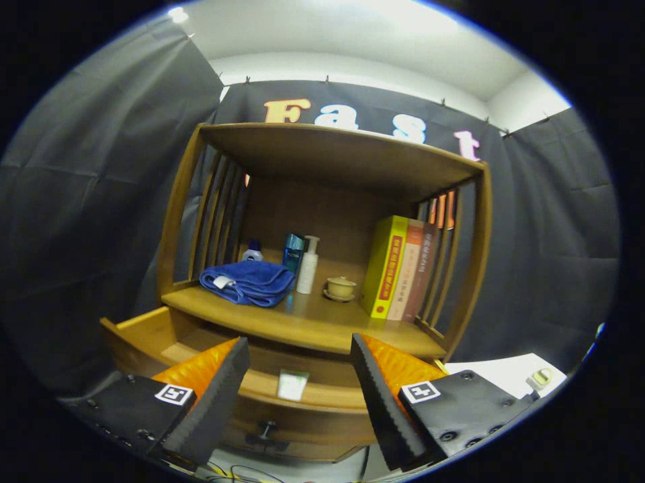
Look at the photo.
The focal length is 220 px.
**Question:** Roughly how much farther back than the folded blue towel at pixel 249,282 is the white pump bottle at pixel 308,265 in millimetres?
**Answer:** 189 millimetres.

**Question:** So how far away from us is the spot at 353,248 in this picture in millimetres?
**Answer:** 687 millimetres.

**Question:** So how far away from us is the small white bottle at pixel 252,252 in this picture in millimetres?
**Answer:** 640 millimetres.

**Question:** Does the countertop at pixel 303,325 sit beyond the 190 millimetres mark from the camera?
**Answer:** Yes.

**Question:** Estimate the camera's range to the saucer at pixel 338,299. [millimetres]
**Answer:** 584 millimetres.

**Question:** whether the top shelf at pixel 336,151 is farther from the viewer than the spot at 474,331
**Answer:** No.

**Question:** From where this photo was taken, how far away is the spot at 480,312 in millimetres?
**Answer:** 969 millimetres.

